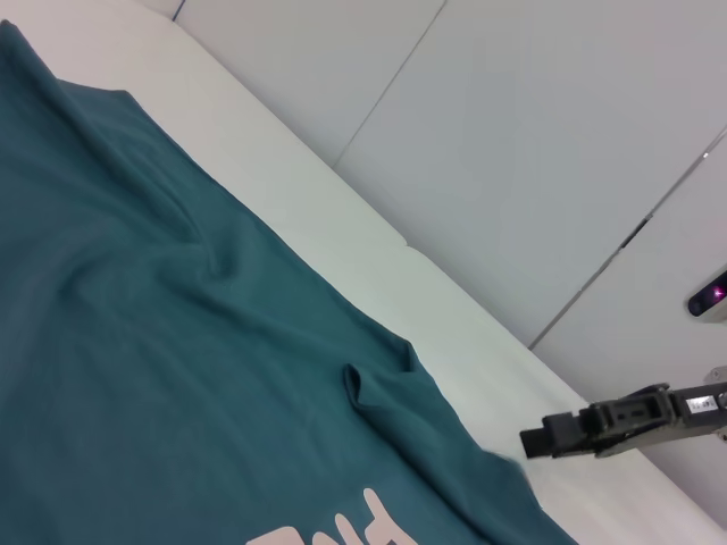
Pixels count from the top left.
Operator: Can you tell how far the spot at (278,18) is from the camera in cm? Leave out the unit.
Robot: 103.6
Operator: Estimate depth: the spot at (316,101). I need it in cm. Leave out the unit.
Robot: 101.2
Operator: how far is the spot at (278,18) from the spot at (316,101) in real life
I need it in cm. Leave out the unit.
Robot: 14.2
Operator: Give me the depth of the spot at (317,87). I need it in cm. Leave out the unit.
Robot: 101.0
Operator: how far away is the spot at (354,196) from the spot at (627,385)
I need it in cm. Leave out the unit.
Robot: 41.3
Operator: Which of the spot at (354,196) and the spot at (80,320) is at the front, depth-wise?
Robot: spot at (80,320)
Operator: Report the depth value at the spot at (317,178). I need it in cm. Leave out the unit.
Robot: 88.0
